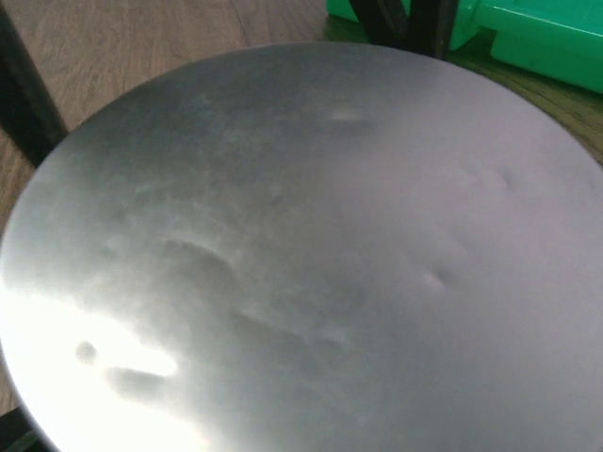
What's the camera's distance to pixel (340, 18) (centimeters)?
Approximately 26.5 centimeters.
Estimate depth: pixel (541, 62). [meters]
It's roughly 0.194 meters from the lens.
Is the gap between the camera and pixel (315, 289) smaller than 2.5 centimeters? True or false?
False.
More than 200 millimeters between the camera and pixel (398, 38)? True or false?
False.
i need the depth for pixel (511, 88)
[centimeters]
I'd estimate 20.0 centimeters.
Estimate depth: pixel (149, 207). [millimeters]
52 millimeters from the camera.
